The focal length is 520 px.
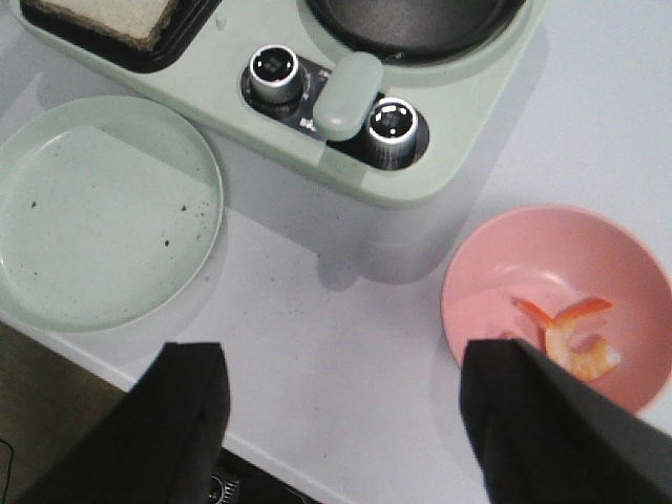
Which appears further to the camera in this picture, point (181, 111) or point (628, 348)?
point (181, 111)

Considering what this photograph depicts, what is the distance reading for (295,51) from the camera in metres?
0.357

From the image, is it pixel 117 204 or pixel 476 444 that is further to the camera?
pixel 117 204

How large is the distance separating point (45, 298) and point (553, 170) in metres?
0.382

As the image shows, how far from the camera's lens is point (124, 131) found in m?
0.406

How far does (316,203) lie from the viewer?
38.8 cm

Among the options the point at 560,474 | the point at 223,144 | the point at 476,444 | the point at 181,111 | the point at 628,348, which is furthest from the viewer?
the point at 223,144

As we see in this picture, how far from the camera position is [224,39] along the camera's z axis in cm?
36.3

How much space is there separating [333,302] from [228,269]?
0.080 metres

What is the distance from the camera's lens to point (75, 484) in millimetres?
72

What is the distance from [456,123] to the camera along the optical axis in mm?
337

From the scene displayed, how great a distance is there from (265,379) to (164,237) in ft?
0.415

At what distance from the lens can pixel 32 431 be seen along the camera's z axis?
1123 millimetres

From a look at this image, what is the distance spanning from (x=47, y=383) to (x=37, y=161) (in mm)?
930

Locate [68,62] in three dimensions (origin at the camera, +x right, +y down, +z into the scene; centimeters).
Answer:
(-22.1, -14.8, 43.6)

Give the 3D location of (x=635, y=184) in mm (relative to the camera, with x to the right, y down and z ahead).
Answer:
(223, -41, 383)

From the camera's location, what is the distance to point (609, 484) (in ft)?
0.227

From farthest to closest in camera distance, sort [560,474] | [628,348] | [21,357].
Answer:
1. [21,357]
2. [628,348]
3. [560,474]

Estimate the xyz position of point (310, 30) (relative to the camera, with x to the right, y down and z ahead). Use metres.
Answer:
(-0.016, -0.145, 0.362)

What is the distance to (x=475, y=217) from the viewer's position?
0.381 meters

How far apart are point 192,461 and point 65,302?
0.326 metres

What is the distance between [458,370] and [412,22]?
239 millimetres
